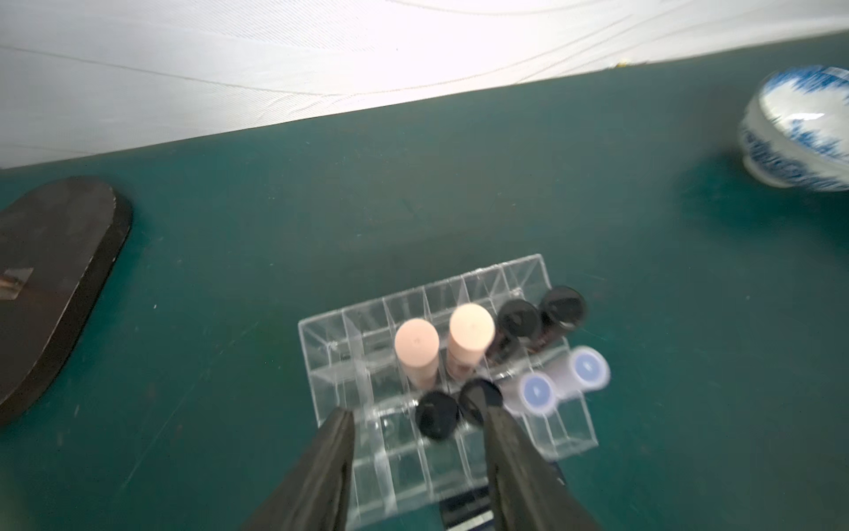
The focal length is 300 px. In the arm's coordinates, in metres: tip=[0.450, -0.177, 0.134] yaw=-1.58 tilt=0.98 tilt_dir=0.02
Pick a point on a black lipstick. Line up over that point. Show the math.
Black lipstick: at (436, 416)
Spot straight below the gripper: (424, 428)
Gap right in the picture ≈ 0.005 m
Gap up in the picture ≈ 0.005 m
Picture right, in the arm's axes = (cos(yaw), sin(yaw)) = (cos(-1.58), sin(-1.58)) = (-0.009, -1.000)
Picture up, in the arm's axes = (-sin(yaw), cos(yaw)) = (1.000, -0.009)
Move = gap right * picture right + gap up * picture up = 0.005 * (-0.009, -1.000) + 0.005 * (1.000, -0.009) = (0.005, -0.005) m
Goal = tip + move = (0.450, -0.177) + (0.005, -0.005) = (0.455, -0.182) m
Distance to move = sqrt(0.005^2 + (-0.005)^2) = 0.007 m
Lined up before the move (within 0.02 m)? 0.007 < 0.02, so yes
